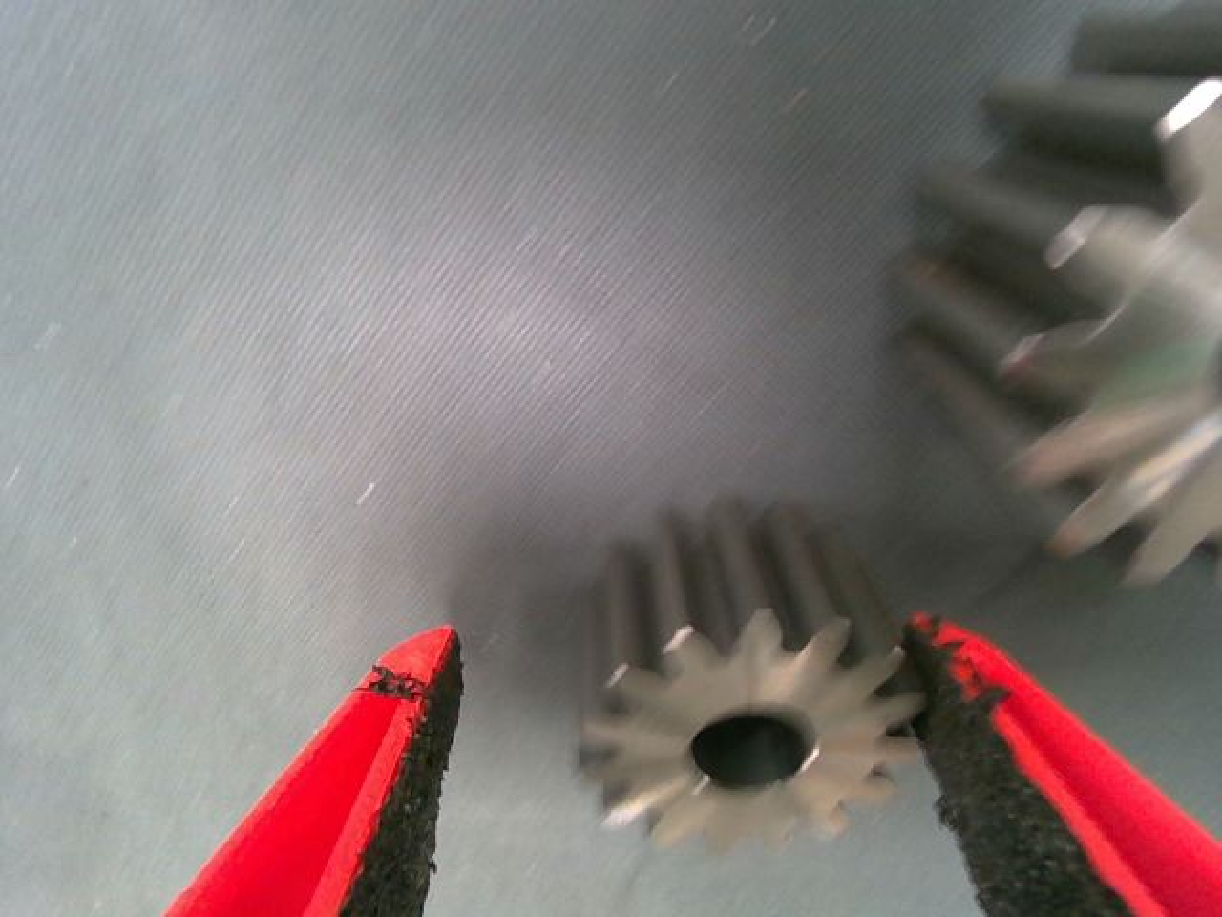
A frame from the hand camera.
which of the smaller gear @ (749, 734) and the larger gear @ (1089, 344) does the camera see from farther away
smaller gear
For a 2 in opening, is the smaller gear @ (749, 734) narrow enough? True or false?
true
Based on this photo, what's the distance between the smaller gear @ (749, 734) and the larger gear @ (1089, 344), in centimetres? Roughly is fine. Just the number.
6
